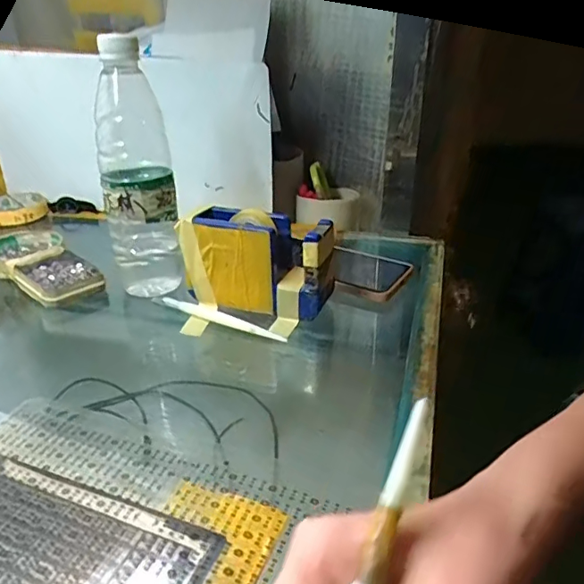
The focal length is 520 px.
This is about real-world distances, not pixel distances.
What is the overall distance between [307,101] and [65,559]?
665 mm

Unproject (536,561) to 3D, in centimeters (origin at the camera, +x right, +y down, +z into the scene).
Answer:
(7.9, 8.8, 16.9)

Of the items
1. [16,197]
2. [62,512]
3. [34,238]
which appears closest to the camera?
[62,512]

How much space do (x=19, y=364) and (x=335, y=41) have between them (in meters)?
0.64

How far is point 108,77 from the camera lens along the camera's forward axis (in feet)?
1.44

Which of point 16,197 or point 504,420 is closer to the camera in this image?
point 504,420

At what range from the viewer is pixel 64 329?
80.3 centimetres

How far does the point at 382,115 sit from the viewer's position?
63.8 cm

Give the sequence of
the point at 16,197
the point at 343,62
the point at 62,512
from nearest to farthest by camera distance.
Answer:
the point at 62,512
the point at 343,62
the point at 16,197

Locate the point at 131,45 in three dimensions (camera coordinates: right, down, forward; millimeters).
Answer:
(-132, -203, 427)

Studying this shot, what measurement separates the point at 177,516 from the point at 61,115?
24.31 inches

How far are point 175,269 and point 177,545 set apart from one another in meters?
0.30

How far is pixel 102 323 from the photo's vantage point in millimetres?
785

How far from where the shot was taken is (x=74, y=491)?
0.28 metres

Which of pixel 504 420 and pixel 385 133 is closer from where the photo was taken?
pixel 504 420

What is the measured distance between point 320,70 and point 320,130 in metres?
0.08

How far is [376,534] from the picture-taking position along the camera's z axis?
0.16 metres

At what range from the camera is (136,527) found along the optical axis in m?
0.26

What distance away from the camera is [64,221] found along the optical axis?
29.67 inches

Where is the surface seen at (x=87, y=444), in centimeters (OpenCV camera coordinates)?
(-12.6, 9.3, 31.9)

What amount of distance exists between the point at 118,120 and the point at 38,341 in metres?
0.48

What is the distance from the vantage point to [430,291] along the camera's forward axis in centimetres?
50.2

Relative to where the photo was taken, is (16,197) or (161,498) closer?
(161,498)
